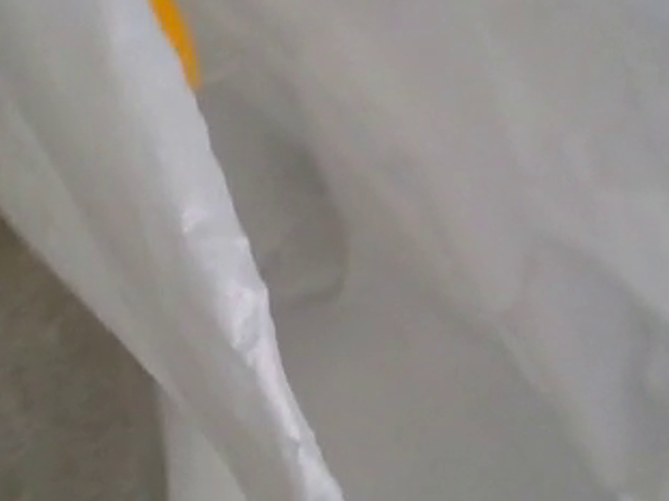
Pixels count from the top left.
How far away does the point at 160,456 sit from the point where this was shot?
272 millimeters

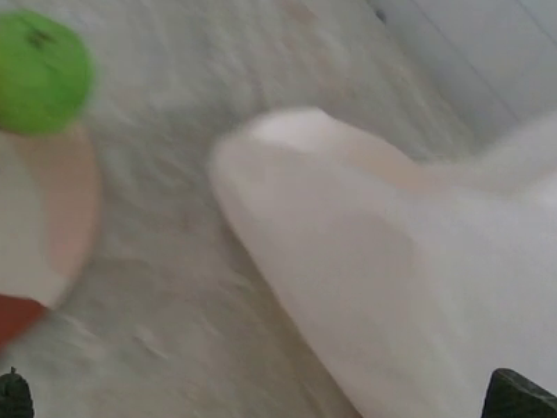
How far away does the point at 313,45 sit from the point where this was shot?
582 millimeters

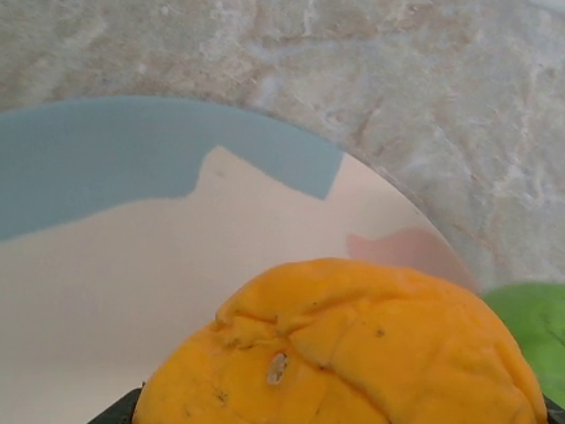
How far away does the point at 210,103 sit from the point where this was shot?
181 millimeters

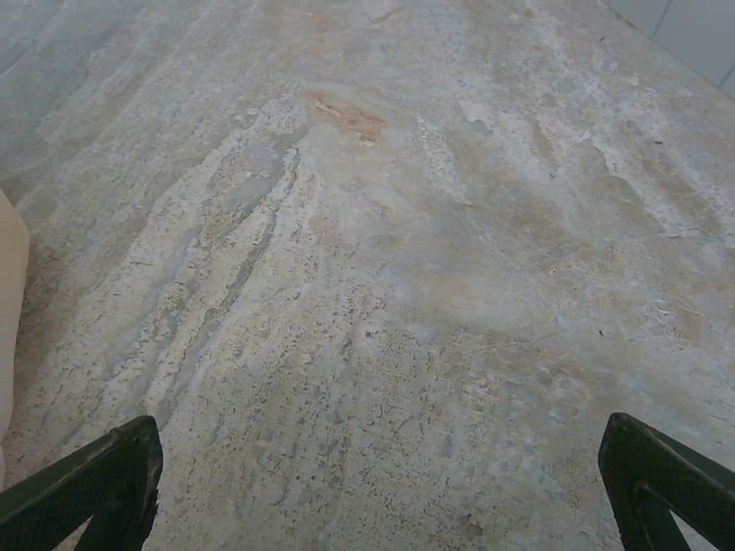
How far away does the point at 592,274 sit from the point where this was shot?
159 millimeters

